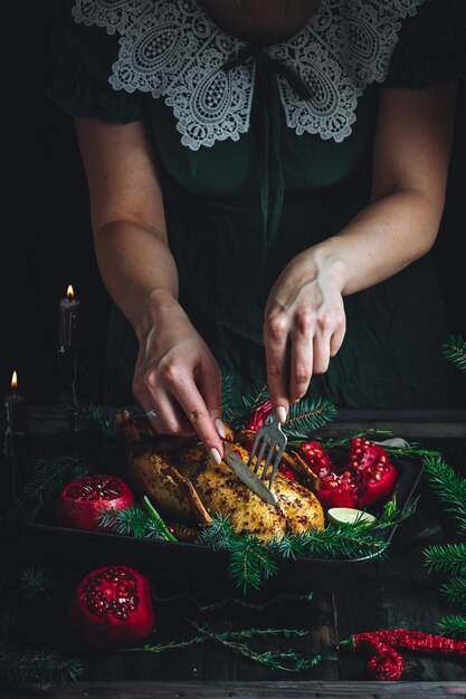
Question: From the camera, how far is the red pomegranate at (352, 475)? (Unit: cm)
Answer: 150.4 centimeters

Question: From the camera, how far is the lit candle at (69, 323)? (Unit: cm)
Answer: 162.0 centimeters

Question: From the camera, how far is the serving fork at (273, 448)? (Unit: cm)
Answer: 145.9 centimeters

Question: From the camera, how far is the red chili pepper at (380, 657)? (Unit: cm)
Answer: 131.3 centimeters

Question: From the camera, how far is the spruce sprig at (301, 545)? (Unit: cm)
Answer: 137.8 centimeters

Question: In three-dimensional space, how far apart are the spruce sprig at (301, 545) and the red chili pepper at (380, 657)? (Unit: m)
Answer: 0.136 meters

